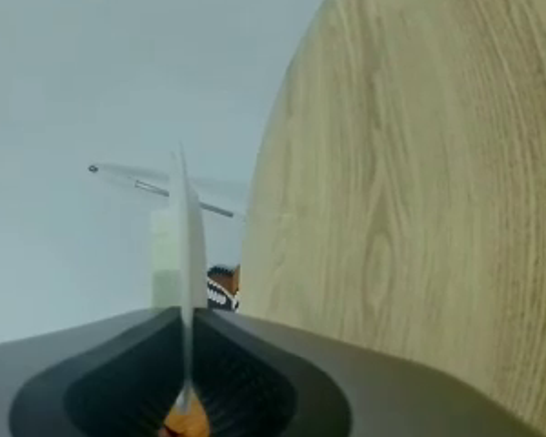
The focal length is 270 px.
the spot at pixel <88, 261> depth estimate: 90.5 cm.
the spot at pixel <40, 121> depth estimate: 61.3 cm.
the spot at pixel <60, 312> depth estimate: 99.3 cm.
